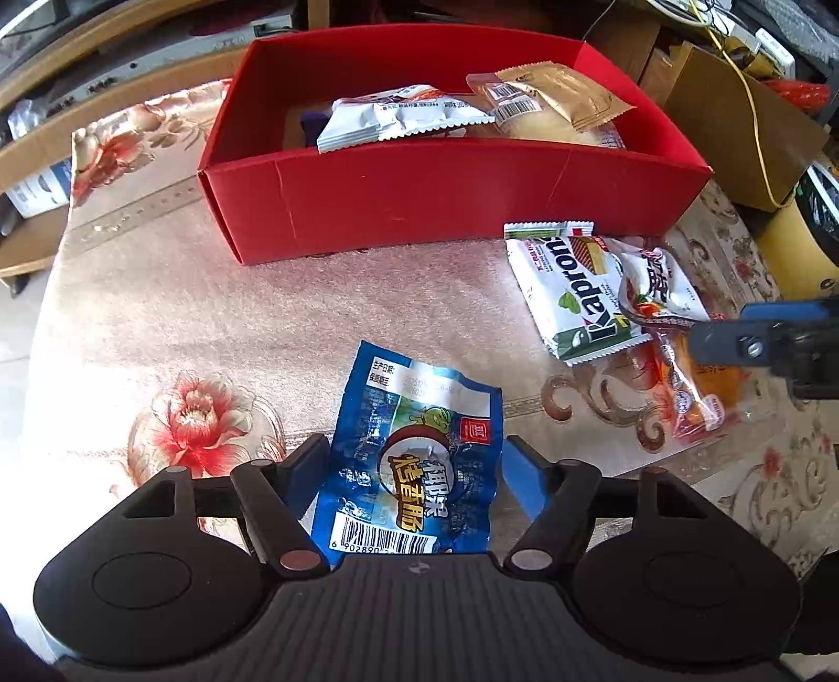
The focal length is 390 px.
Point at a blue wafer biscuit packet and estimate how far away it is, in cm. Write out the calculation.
Location: (418, 439)
Opposite edges: (331, 448), (495, 489)
Span in pixels = √((495 − 331)² + (489 − 448)²) = 169 px
Real span ≈ 6.3 cm
Distance from the camera = focal length × real span ÷ span in pixels = 390 × 6.3 ÷ 169 = 14.5 cm
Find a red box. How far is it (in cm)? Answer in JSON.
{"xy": [278, 204], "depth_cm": 16.1}
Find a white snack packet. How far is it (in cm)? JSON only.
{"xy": [412, 109], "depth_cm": 13.9}
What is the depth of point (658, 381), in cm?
18.8
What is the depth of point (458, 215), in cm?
19.2
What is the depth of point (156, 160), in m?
0.23
